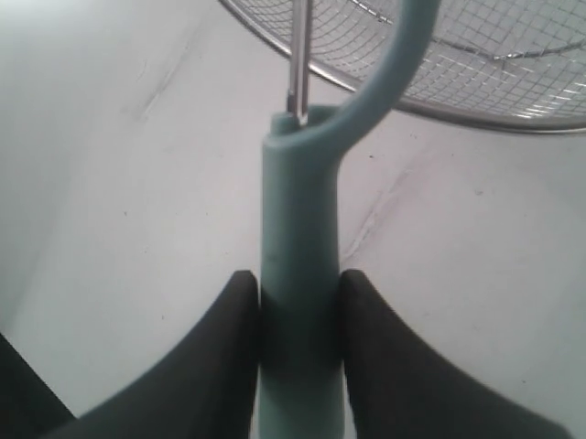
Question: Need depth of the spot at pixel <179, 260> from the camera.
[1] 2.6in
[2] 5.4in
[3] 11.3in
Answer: 3

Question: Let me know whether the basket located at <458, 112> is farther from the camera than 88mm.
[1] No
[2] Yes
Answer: 2

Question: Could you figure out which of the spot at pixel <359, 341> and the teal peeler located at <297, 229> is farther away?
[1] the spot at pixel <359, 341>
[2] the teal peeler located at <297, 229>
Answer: 2

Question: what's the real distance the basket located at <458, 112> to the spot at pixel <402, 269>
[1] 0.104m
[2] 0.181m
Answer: 1

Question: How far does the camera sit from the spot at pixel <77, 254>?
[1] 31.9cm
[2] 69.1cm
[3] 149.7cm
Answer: 1

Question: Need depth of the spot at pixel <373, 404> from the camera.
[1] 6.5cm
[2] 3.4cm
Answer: 1

